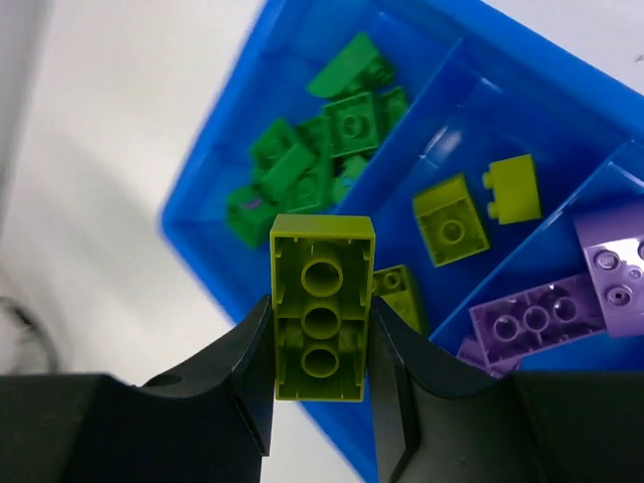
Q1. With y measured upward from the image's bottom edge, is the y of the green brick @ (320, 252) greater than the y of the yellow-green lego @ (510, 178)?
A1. No.

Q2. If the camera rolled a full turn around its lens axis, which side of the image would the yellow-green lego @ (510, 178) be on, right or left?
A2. Right.

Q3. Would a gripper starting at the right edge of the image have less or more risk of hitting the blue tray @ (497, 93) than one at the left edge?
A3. More.

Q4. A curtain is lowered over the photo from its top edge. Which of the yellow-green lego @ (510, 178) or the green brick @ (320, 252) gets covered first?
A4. The yellow-green lego.

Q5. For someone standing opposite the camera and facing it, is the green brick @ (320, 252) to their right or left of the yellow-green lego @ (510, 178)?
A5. Right.

